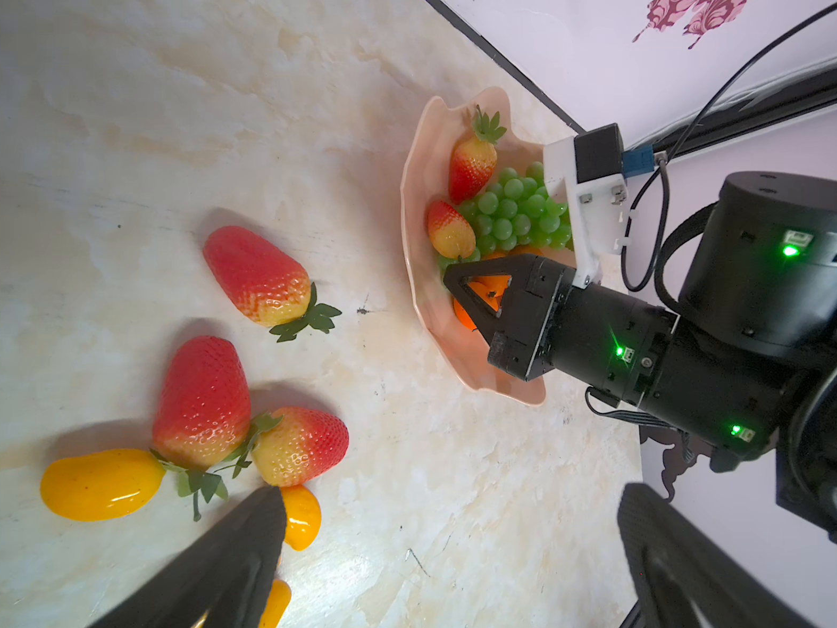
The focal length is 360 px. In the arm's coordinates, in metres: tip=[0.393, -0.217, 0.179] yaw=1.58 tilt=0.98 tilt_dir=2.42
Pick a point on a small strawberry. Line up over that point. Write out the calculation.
Small strawberry: at (303, 446)
Where the gripper would land: (265, 446)
Gap right in the image: about 0.018 m
Gap up in the image: about -0.001 m
Image right, in the arm's axes = (cos(yaw), sin(yaw)) = (cos(1.58), sin(1.58)) = (-0.009, 1.000)
Image up, in the arm's axes = (-sin(yaw), cos(yaw)) = (-1.000, -0.009)
Move = gap right * image right + gap up * image up = 0.018 * (-0.009, 1.000) + (-0.001) * (-1.000, -0.009) = (0.001, 0.018) m
New position = tip + move = (0.393, -0.217) + (0.001, 0.018) = (0.394, -0.199) m
Length of the move = sqrt(0.001^2 + 0.018^2) = 0.018 m
Lined up before the move (within 0.02 m)? 0.018 < 0.02, so yes
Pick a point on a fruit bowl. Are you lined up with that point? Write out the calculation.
Fruit bowl: at (441, 129)
Where the gripper would land: (265, 446)
Gap right in the image: about 0.100 m
Gap up in the image: about 0.212 m
Image right, in the arm's axes = (cos(yaw), sin(yaw)) = (cos(1.58), sin(1.58)) = (-0.009, 1.000)
Image up, in the arm's axes = (-sin(yaw), cos(yaw)) = (-1.000, -0.009)
Move = gap right * image right + gap up * image up = 0.100 * (-0.009, 1.000) + 0.212 * (-1.000, -0.009) = (-0.213, 0.098) m
New position = tip + move = (0.393, -0.217) + (-0.213, 0.098) = (0.180, -0.119) m
Length of the move = sqrt((-0.213)^2 + 0.098^2) = 0.234 m
Lined up (within 0.02 m)? 0.234 >= 0.02, so no
